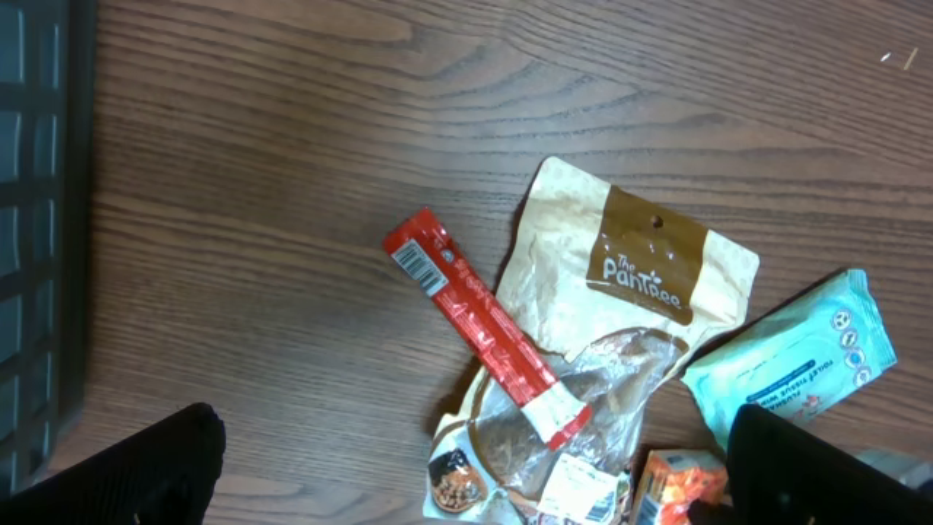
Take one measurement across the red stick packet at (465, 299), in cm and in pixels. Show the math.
Real size: about 15.5 cm
Endpoints: (403, 225), (575, 432)
Size in pixels = sqrt((575 - 403)^2 + (432 - 225)^2) = 269 px
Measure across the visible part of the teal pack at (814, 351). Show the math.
Real size: about 12.8 cm
Endpoints: (704, 416), (879, 314)
Size in pixels = sqrt((879 - 704)^2 + (416 - 314)^2) = 203 px
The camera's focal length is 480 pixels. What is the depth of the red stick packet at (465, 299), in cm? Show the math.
Depth = focal length * real size / size in pixels = 480 * 15.5 / 269 = 27.7 cm
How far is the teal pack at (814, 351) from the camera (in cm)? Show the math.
Depth = focal length * real size / size in pixels = 480 * 12.8 / 203 = 30.3 cm
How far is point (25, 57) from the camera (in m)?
0.179
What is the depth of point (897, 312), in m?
0.321
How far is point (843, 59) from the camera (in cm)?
27.4
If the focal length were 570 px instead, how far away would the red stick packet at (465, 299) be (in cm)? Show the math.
Depth = focal length * real size / size in pixels = 570 * 15.5 / 269 = 32.8 cm
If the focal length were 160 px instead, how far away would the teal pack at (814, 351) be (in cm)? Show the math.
Depth = focal length * real size / size in pixels = 160 * 12.8 / 203 = 10.1 cm
